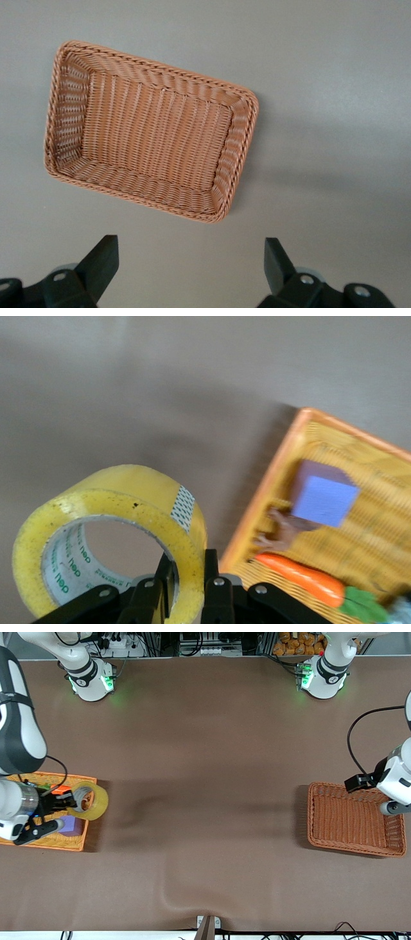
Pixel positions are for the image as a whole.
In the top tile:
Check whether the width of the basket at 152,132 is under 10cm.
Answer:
No
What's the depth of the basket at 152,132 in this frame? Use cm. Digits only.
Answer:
48.1
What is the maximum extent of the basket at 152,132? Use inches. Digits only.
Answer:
13.6
